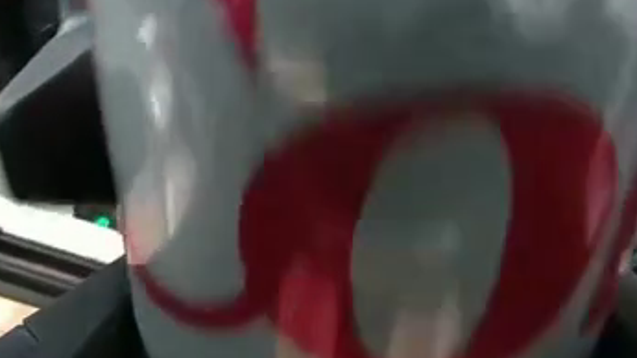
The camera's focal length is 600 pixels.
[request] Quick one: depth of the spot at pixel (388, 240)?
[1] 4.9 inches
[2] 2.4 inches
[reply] [2]
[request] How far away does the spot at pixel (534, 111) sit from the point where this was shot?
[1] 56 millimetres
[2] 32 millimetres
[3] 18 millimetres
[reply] [1]
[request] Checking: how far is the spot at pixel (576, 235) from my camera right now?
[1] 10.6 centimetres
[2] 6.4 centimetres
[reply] [2]
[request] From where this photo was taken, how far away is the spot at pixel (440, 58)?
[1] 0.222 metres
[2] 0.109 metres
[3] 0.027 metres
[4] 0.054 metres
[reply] [4]
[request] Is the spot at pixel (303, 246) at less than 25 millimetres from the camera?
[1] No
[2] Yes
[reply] [1]
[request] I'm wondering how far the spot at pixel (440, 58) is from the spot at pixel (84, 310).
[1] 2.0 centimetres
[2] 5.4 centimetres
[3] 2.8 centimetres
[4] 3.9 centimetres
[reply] [2]
